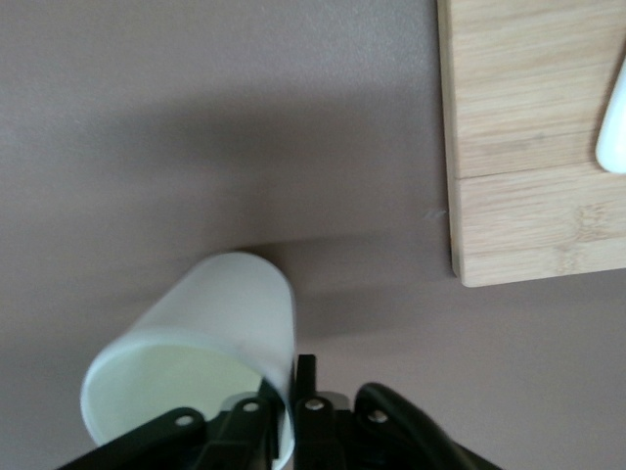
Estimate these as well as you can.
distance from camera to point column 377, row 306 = 20.3 cm
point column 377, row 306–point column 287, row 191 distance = 7.8 cm
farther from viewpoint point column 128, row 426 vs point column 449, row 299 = point column 449, row 299
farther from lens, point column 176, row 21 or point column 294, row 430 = point column 176, row 21
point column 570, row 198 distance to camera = 16.5 cm
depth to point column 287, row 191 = 18.2 cm
